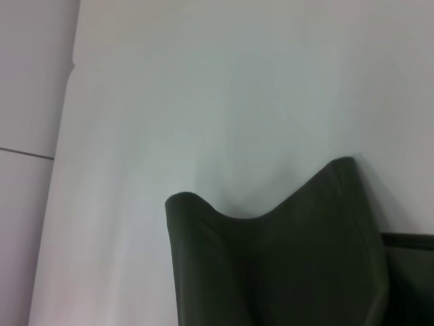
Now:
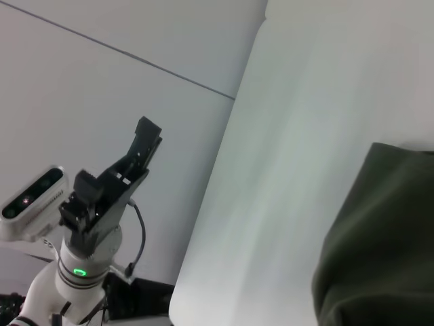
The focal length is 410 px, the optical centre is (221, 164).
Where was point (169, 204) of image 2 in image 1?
out of view
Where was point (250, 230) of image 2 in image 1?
out of view
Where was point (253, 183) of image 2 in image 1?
[92, 267]
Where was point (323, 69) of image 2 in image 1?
[150, 126]
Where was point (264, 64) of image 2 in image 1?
[83, 117]
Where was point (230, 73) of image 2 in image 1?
[46, 128]
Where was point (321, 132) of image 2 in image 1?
[161, 203]
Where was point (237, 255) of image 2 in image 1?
out of view
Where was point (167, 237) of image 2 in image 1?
out of view
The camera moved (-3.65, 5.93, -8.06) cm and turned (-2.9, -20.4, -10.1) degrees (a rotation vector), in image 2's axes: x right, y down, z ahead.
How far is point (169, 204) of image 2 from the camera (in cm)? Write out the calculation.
Match in image 1: out of view, so can't triangulate
Depth ≈ 82.1 cm
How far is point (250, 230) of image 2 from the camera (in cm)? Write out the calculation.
Match in image 1: out of view, so can't triangulate
Depth ≈ 58.6 cm
